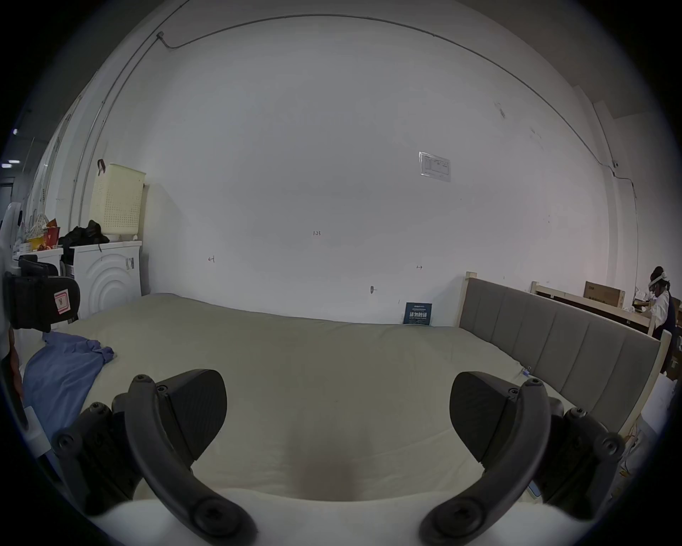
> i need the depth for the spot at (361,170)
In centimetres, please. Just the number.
104.6
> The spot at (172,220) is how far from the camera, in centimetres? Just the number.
101.7
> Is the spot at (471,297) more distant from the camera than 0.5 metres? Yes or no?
Yes.
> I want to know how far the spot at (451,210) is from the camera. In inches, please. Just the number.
43.2
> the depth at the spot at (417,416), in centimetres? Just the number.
40.9
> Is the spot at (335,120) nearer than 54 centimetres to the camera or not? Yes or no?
No.
